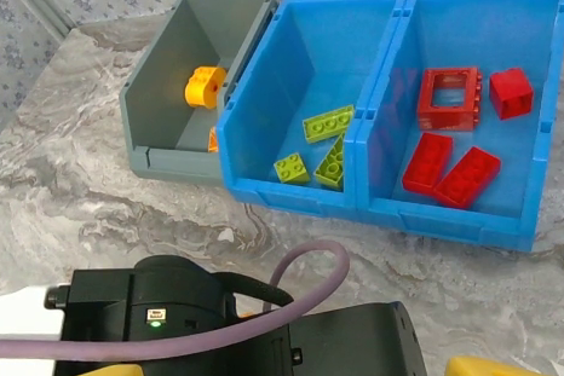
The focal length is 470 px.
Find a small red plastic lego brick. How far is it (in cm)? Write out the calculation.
Location: (476, 169)
Edge pixels: (454, 167), (481, 190)
Size in the image = √((481 - 454)² + (190 - 167)²) = 35 px
Physical size ≈ 3.4 cm
Depth = focal length × physical size / size in the image = 470 × 3.4 / 35 = 45.7 cm
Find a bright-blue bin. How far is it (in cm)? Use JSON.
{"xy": [317, 58], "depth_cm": 61.0}
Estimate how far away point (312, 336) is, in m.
0.216
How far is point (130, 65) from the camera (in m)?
0.800
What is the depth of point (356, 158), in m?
0.420
